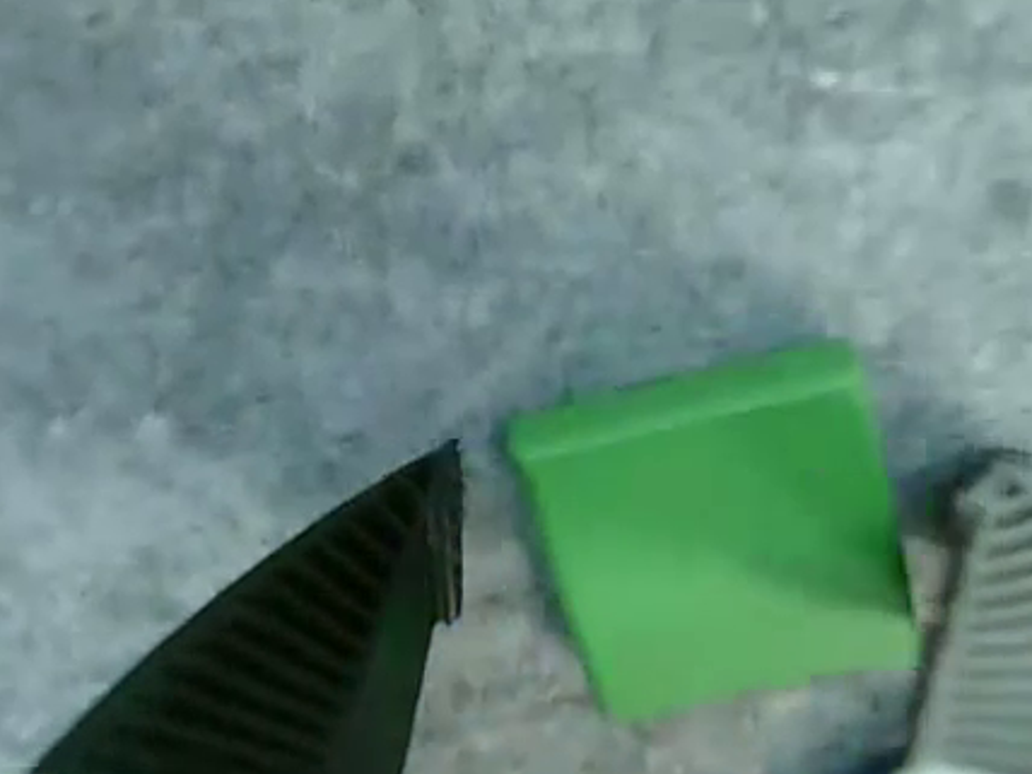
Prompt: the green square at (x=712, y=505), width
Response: It's about 3.3 centimetres across.

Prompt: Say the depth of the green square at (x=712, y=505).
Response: Roughly 10.4 centimetres.

